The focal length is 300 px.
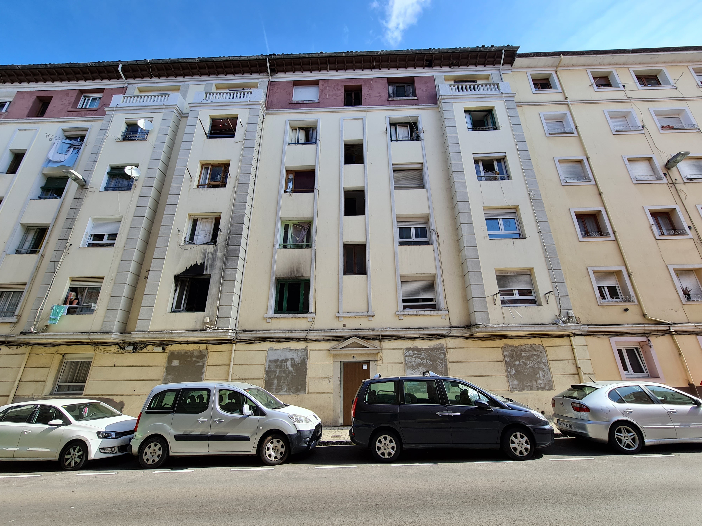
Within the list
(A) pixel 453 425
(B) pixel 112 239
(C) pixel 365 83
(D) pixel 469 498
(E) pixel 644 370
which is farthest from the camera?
(C) pixel 365 83

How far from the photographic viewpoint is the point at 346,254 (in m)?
12.4

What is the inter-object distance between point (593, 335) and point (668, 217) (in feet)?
22.6

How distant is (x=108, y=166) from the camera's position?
544 inches

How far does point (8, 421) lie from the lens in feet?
22.6

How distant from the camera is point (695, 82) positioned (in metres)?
15.6

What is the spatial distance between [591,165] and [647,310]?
21.5ft

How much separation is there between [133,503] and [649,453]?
9.67 m

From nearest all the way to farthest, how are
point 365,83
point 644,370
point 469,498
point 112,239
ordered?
point 469,498
point 644,370
point 112,239
point 365,83

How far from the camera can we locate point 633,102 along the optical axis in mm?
15066

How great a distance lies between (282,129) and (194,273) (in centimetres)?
800

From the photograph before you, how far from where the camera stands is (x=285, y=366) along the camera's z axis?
416 inches

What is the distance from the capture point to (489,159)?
13.7 m

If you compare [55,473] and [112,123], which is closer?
[55,473]

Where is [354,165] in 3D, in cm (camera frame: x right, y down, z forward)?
(16, -437, 1368)

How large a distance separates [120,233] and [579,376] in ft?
58.5

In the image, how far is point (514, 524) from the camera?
3555mm

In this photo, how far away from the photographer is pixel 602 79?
639 inches

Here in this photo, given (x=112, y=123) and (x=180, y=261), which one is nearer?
(x=180, y=261)

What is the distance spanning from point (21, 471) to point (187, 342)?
4.76 meters

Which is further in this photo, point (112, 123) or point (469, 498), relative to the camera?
point (112, 123)

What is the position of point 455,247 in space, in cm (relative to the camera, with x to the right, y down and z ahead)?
(415, -62, 1214)

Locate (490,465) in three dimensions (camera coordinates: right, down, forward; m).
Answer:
(2.63, 3.82, 5.73)
